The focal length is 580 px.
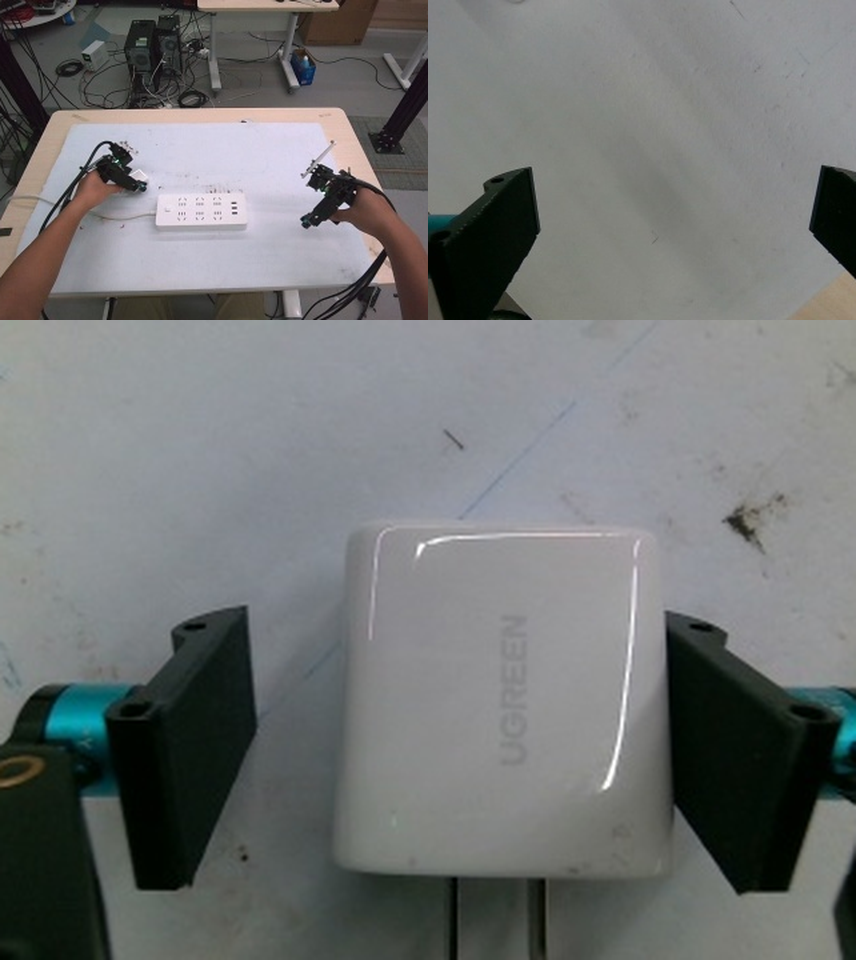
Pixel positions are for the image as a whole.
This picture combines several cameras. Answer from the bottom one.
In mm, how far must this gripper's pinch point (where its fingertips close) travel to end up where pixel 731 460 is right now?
72

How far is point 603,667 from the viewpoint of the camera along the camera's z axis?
0.081 m

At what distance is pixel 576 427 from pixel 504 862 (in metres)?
0.084

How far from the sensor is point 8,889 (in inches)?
1.81

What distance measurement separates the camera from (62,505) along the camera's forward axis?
10.7 cm

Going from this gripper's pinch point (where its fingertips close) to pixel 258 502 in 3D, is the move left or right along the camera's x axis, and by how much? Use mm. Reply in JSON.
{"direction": "left", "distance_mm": 34}

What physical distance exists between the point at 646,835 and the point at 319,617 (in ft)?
0.209

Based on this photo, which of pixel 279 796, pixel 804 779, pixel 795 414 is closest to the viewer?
pixel 804 779

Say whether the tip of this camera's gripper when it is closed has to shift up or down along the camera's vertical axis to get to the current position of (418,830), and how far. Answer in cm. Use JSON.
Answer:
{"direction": "down", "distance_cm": 1.7}

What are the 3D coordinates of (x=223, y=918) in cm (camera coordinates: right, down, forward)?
(-3.5, 4.7, 9.6)

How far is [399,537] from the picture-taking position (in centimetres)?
8.2

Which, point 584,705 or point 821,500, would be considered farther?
point 821,500

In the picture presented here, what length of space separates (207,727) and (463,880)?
0.173ft

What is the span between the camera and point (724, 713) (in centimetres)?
7.4

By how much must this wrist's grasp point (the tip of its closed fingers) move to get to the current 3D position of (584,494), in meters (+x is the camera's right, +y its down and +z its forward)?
(0.028, -0.036, 0.000)

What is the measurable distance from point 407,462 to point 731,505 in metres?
0.063

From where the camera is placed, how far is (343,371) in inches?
4.55

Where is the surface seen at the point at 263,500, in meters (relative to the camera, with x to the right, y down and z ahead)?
(-0.032, -0.027, 0.109)

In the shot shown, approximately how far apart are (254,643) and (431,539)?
42mm

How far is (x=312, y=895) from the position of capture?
0.098 metres

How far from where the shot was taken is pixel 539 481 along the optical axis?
0.114m

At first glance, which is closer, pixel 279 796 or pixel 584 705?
pixel 584 705

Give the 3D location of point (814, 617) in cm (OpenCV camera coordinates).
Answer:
(7.2, -0.4, 11.3)

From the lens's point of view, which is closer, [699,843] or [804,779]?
[804,779]

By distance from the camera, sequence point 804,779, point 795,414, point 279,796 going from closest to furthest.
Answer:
point 804,779, point 279,796, point 795,414

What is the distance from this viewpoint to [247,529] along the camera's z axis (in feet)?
0.355

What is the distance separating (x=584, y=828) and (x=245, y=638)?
63 millimetres
